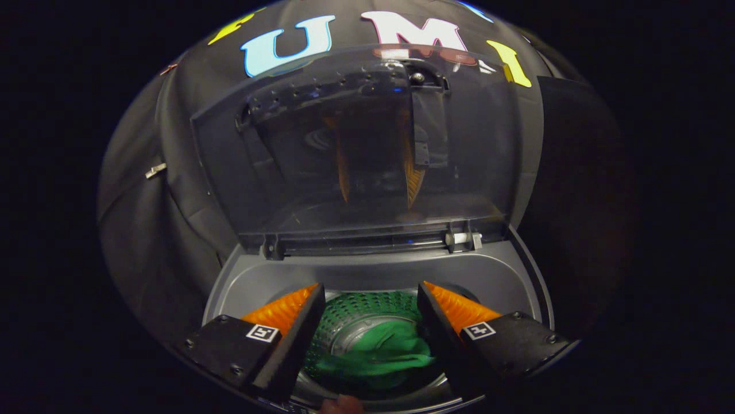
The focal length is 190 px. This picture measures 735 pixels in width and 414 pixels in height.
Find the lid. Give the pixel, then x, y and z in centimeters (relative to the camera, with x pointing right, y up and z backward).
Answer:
[367,149], at (-0.4, 6.5, -15.6)

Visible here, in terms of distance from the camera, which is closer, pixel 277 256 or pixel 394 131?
pixel 394 131

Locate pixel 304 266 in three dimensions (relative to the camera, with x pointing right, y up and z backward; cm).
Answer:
(-8.3, -7.2, -21.2)

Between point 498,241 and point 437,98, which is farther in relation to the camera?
point 498,241

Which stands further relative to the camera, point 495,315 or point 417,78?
point 417,78

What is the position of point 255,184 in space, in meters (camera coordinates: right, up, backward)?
(-0.130, 0.039, -0.178)

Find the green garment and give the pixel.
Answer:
(382,352)

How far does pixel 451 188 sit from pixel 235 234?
0.293 meters

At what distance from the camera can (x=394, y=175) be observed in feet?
0.560

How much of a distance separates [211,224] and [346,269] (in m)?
0.729

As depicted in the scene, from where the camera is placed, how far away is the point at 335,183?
177mm

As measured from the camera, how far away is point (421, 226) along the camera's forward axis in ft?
0.667

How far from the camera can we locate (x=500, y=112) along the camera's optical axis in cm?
12.3

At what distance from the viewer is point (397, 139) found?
149 millimetres

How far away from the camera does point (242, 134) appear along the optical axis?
0.460ft

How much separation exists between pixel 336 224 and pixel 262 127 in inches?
5.65

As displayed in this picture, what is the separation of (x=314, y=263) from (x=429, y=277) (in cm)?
13.7

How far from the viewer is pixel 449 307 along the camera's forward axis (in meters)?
0.103

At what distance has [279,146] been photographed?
0.497 ft
